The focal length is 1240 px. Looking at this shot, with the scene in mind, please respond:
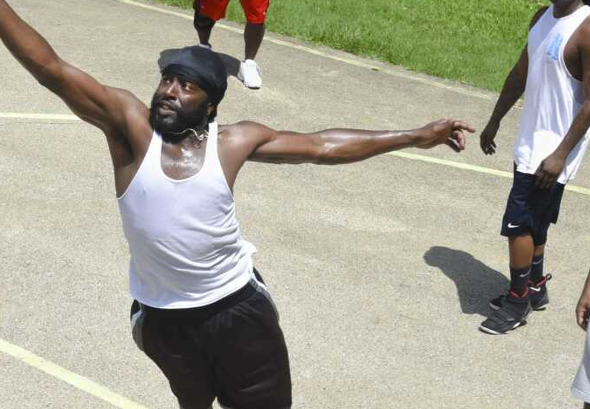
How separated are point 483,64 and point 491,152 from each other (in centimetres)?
527

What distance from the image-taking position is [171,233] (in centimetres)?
482

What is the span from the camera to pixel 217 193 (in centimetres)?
485

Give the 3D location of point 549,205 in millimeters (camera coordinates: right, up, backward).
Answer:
(1563, -15, -7875)

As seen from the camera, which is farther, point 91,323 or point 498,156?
point 498,156

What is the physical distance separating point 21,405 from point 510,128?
6592 mm

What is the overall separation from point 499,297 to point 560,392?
1018 mm

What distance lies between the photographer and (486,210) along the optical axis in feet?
32.5

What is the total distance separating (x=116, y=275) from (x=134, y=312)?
2764 millimetres

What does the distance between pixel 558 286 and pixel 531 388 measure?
157 centimetres

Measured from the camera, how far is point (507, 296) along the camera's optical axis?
8.10 m

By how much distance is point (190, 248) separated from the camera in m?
4.86

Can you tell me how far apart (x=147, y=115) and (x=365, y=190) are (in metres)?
5.22

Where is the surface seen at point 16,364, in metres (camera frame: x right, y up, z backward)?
(-1.57, -0.90, -6.83)

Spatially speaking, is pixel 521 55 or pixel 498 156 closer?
pixel 521 55

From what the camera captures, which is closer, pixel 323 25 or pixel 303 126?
pixel 303 126

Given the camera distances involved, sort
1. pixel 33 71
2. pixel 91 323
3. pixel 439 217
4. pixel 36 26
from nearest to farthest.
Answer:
pixel 33 71 → pixel 91 323 → pixel 439 217 → pixel 36 26

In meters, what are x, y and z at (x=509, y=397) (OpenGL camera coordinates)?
(1.23, -1.12, -7.21)

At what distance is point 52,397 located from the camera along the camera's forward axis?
6559 millimetres

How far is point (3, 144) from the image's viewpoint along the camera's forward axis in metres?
9.89

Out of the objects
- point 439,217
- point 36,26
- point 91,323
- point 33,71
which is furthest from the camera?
point 36,26

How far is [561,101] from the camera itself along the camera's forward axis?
773 centimetres

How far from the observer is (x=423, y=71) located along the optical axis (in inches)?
523
